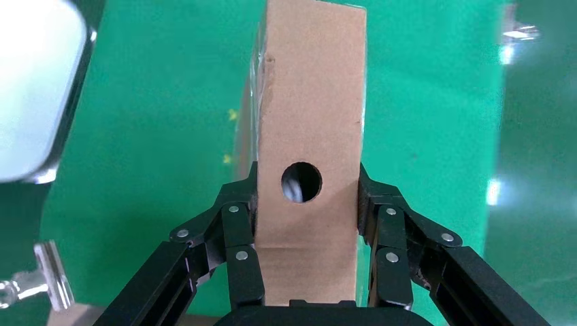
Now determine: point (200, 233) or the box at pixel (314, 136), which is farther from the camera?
box at pixel (314, 136)

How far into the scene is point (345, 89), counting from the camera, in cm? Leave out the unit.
14.0

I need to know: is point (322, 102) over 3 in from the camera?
Yes.

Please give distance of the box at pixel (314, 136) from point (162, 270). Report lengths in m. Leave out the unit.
0.083

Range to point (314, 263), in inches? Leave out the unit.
5.4

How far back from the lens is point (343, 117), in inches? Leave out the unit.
5.5

